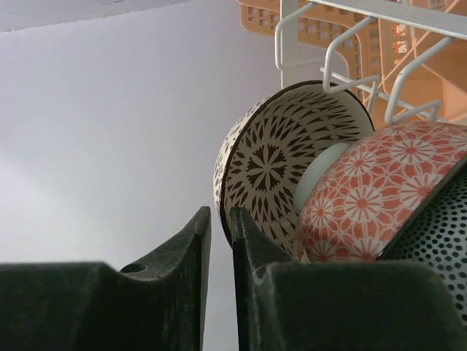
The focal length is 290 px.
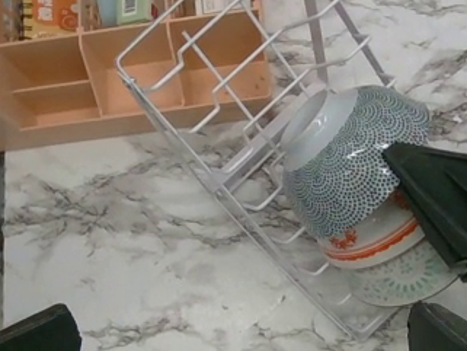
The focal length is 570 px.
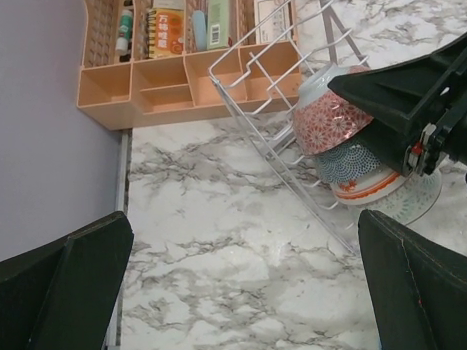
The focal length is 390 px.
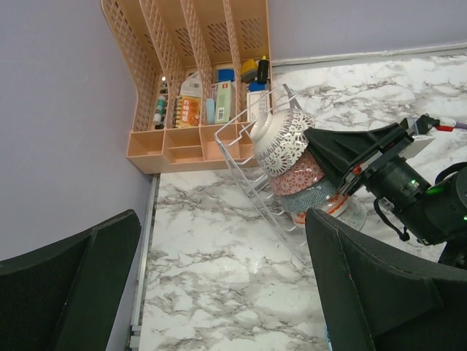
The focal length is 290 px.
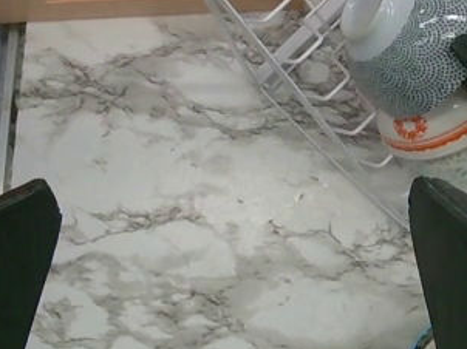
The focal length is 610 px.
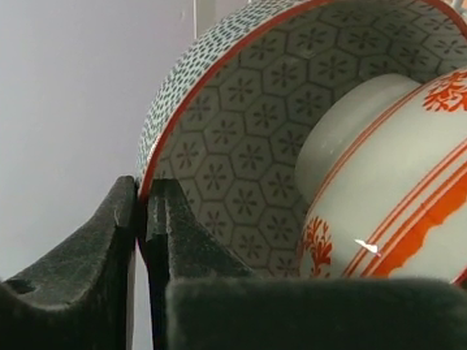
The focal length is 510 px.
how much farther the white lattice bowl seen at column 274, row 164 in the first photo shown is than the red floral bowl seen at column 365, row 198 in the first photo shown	7.6 centimetres
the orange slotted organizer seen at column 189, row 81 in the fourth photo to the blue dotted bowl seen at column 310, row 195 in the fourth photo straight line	48.4 centimetres
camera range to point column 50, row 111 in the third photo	53.0 centimetres
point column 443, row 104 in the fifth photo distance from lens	38.3 centimetres
